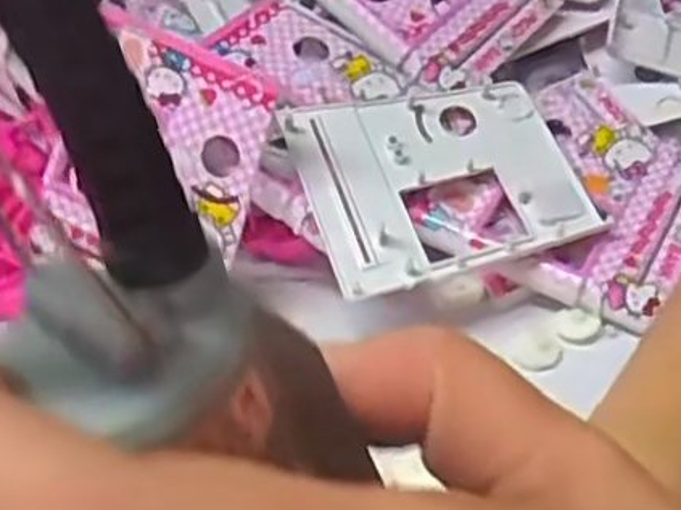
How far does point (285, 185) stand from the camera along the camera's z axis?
0.48m

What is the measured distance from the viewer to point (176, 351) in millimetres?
112

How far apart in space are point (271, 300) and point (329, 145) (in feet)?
0.30

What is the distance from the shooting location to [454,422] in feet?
0.47

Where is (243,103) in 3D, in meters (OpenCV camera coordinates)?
(-0.046, -0.073, 0.459)

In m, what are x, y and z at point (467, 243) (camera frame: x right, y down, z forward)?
(0.066, -0.006, 0.485)

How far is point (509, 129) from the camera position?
0.51 metres

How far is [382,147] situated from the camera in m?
0.50

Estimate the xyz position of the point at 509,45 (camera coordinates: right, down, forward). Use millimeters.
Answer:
(103, -127, 557)

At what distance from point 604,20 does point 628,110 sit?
6.9 cm

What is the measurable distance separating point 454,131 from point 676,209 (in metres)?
0.13

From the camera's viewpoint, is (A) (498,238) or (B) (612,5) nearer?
(A) (498,238)

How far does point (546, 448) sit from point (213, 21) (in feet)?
1.53

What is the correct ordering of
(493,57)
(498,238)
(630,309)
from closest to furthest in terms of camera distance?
(630,309)
(498,238)
(493,57)

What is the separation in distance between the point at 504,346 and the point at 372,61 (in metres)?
0.18

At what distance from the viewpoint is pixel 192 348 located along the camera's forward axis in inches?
4.45

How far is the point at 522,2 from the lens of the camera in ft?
1.87

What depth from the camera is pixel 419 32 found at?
54.9cm

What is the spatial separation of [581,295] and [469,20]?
19.1 centimetres

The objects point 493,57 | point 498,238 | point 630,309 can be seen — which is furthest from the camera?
point 493,57

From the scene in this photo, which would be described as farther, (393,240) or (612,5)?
(612,5)

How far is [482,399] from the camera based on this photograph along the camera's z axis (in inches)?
5.65

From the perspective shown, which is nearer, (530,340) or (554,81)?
(530,340)
